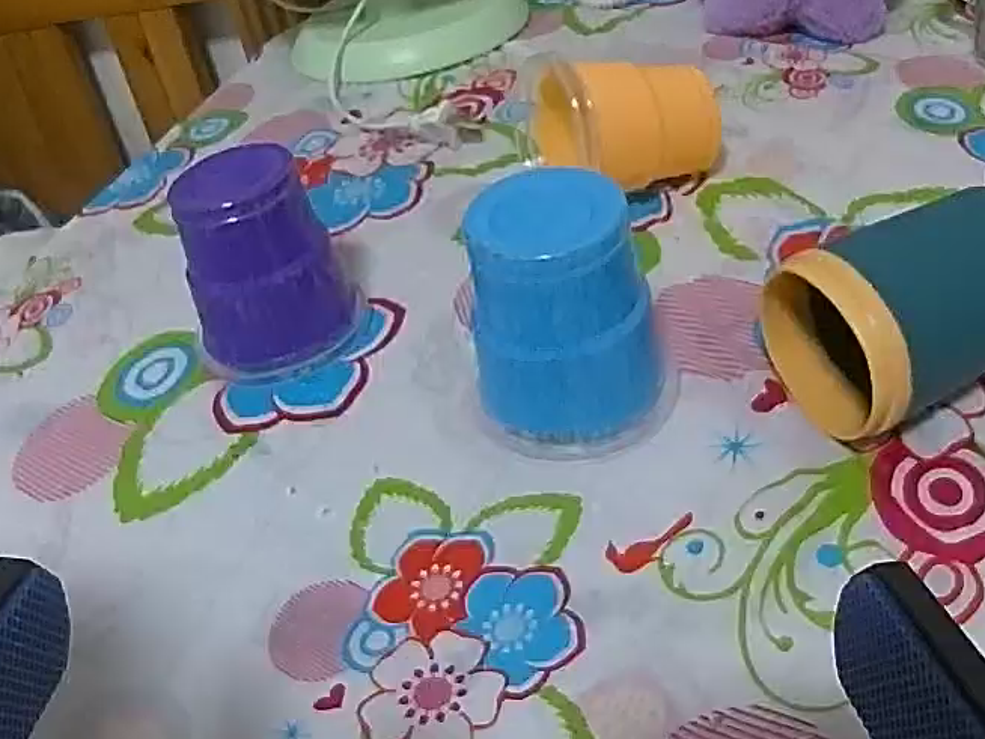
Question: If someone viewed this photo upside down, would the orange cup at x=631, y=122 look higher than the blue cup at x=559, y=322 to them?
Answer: no

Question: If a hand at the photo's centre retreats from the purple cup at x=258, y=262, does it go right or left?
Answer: right

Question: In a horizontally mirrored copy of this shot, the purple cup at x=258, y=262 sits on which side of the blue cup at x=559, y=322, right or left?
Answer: right

